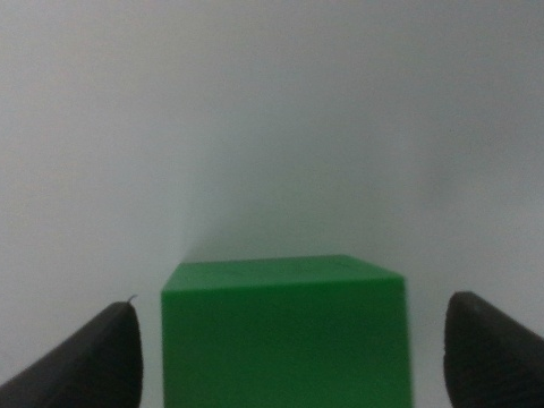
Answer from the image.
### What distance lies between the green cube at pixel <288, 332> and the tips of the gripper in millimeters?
8 mm.

